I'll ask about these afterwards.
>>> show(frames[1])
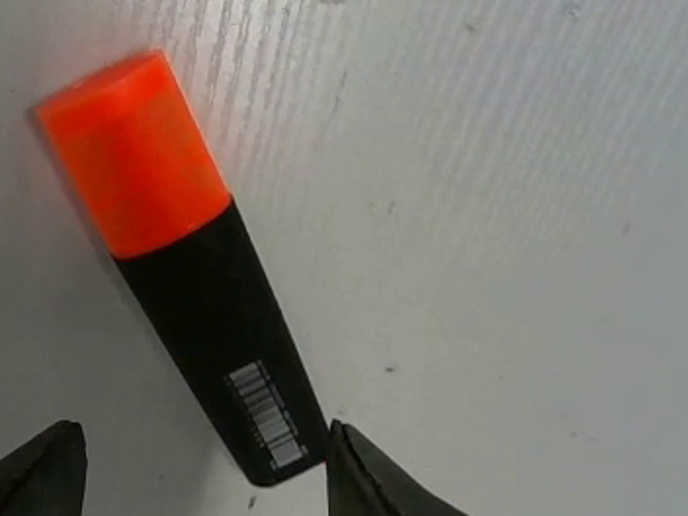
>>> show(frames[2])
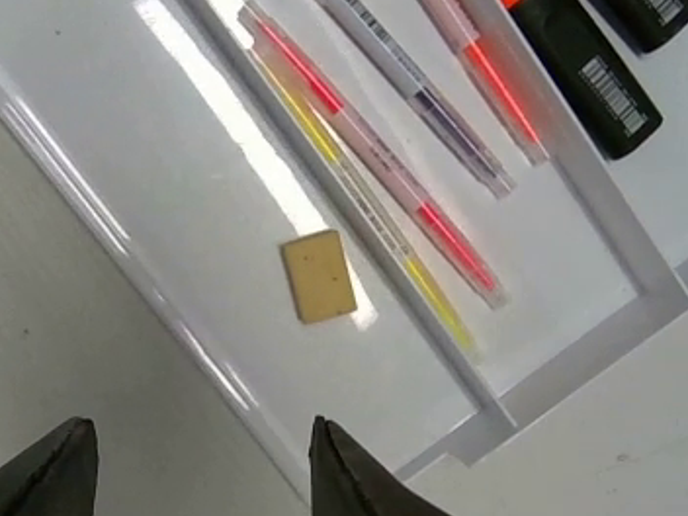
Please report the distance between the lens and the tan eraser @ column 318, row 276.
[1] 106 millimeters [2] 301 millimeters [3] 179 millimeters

[2] 301 millimeters

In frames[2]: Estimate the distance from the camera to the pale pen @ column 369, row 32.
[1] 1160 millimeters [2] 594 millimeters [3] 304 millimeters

[3] 304 millimeters

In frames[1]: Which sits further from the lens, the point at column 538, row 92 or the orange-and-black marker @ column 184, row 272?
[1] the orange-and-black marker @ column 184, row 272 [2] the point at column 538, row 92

[2] the point at column 538, row 92

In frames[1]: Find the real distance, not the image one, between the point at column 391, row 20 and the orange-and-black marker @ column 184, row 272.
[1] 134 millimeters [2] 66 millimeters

[2] 66 millimeters

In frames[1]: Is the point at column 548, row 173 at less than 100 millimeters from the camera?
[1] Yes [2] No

[2] No

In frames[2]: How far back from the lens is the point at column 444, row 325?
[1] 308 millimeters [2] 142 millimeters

[1] 308 millimeters

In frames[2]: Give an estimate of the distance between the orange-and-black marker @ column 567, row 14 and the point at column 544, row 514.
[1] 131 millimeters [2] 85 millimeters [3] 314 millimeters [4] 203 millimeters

[4] 203 millimeters

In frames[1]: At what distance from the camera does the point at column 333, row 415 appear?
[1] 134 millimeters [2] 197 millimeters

[2] 197 millimeters

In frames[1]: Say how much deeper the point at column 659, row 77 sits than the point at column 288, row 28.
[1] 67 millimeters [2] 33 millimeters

[2] 33 millimeters

